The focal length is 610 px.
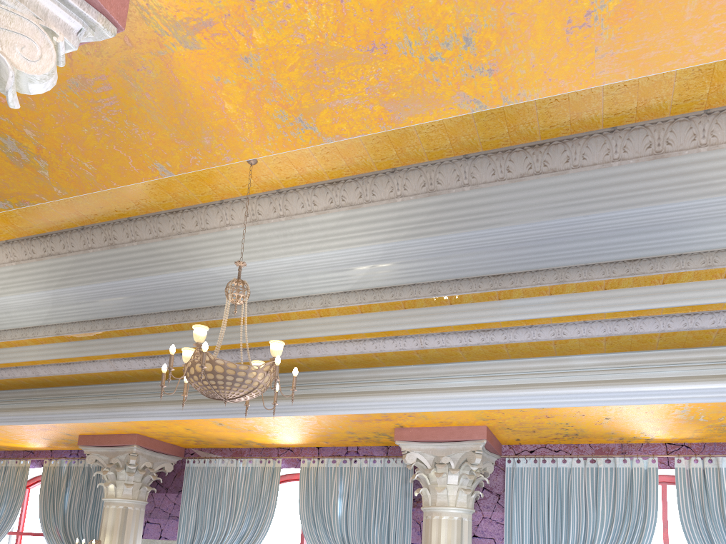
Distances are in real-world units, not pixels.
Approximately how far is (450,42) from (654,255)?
12.3ft

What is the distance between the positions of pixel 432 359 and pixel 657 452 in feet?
9.47

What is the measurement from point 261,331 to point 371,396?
4.36 ft

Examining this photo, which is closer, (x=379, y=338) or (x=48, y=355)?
(x=379, y=338)

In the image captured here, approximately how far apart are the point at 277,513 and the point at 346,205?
16.7ft

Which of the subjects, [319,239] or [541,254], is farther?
[319,239]

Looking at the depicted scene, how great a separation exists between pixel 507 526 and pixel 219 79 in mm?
6161

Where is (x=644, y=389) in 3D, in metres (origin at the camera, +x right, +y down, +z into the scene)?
(2.48, 1.01, 5.31)

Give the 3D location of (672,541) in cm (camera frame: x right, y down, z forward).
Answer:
(363, 306, 660)

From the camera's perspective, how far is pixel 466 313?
18.6 feet

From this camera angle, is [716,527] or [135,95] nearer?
[135,95]

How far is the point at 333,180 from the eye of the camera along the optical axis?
5.66 m

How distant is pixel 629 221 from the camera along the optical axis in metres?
5.04

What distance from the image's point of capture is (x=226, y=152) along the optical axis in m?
2.56

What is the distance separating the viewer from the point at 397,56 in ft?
6.86

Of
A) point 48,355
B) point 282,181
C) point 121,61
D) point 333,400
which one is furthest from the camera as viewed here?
point 48,355

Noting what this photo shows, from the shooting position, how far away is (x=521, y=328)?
18.4 ft

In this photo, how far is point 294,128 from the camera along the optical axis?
7.90ft

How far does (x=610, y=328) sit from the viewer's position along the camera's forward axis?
212 inches

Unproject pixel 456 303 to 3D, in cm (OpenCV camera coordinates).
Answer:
(85, 28, 571)

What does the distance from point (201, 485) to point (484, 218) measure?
5.79 m

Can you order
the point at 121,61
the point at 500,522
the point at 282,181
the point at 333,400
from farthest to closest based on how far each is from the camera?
the point at 500,522
the point at 333,400
the point at 282,181
the point at 121,61

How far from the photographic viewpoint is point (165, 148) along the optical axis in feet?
8.38
